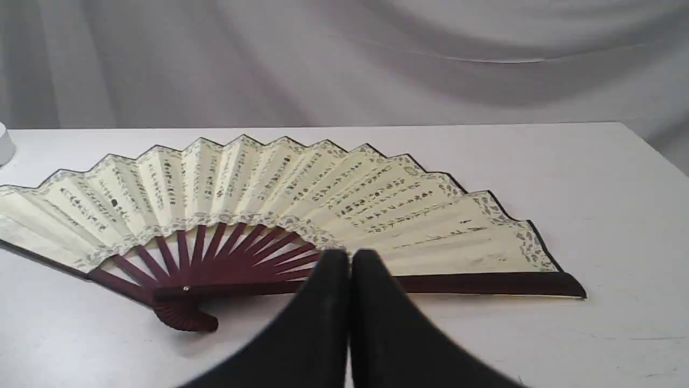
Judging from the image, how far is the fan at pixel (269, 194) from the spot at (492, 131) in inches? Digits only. 12.6
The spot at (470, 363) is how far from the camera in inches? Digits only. 2.7
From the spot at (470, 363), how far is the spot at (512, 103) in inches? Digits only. 54.2
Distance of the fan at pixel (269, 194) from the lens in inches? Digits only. 20.5
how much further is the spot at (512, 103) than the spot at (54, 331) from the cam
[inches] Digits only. 39.0
